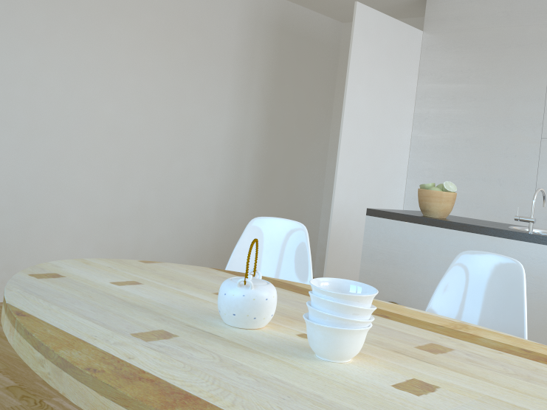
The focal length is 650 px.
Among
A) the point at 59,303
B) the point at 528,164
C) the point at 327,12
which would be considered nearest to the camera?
the point at 59,303

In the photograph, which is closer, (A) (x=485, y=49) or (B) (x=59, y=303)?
(B) (x=59, y=303)

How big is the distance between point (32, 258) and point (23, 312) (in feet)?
10.7

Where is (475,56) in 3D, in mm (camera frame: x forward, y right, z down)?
(5084, 1606, -1183)

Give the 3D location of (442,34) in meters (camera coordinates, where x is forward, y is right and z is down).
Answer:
(5.29, 1.40, -1.41)

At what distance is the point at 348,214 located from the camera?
4.95 m

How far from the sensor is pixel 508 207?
488 cm

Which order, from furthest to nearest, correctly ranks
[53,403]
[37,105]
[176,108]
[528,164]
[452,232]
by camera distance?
[176,108], [528,164], [37,105], [452,232], [53,403]

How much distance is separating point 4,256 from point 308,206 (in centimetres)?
313

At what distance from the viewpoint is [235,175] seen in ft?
19.4

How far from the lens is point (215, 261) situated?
5.88 metres

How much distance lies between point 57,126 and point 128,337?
11.5 feet

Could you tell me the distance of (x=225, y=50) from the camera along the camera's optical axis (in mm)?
5631

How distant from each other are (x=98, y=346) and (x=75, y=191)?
3620 millimetres

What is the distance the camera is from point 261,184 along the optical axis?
20.3 ft

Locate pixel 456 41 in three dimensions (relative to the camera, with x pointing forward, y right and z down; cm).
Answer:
(520, 149, -133)

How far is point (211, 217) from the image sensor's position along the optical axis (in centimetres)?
577

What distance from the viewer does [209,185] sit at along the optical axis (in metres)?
5.70

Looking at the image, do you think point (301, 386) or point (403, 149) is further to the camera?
point (403, 149)

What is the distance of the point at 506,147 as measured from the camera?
4899 millimetres

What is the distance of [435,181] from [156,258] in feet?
7.75

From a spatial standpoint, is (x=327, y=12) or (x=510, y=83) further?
(x=327, y=12)

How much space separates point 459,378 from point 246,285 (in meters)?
0.53
